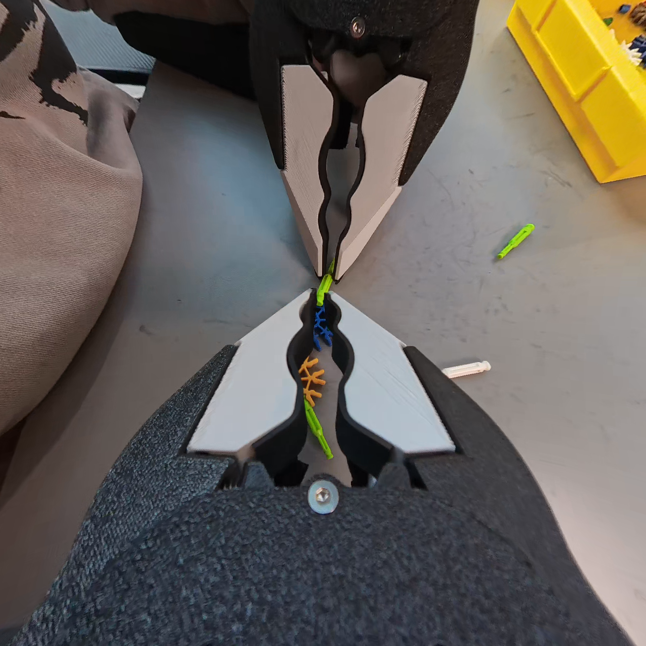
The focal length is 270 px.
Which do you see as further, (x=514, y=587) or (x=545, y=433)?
(x=545, y=433)

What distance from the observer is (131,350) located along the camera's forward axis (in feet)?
0.532

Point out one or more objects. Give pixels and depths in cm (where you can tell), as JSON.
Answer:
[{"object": "green rod", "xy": [316, 430], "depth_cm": 15.4}, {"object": "white rod", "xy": [466, 368], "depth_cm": 16.7}, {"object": "yellow parts bin", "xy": [576, 80], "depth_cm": 19.7}, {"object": "blue connector", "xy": [321, 326]}, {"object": "orange connector", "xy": [309, 379], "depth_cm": 16.0}]

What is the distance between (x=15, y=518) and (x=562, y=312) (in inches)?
13.39

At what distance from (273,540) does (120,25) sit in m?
0.361

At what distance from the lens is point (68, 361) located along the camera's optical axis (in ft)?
0.484

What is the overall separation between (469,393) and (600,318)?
0.366 ft

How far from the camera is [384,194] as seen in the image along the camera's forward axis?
0.454 ft

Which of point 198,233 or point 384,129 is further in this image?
point 198,233

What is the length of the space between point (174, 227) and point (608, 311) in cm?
30.4

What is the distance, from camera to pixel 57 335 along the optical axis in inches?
5.33

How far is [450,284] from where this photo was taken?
0.186m

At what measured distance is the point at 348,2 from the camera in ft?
0.336

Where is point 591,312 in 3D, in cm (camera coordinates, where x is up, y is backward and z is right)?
(0.7, -18.7, 18.5)

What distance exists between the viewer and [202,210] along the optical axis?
0.189m

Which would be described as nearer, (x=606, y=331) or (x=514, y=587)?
(x=514, y=587)

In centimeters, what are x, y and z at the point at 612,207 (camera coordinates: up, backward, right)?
(9.0, -21.1, 22.5)

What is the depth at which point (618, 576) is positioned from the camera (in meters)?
0.147
